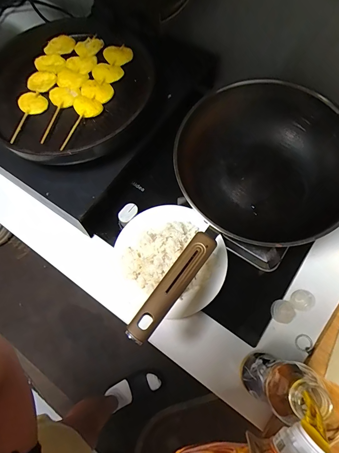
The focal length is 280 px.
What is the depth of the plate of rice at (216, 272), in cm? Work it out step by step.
Edges: (139, 213), (213, 299)
Real size ≈ 20.5 cm
Size in pixels = sqrt((213 - 139)^2 + (299 - 213)^2) = 113 px
Depth = focal length * real size / size in pixels = 280 * 20.5 / 113 = 50.8 cm
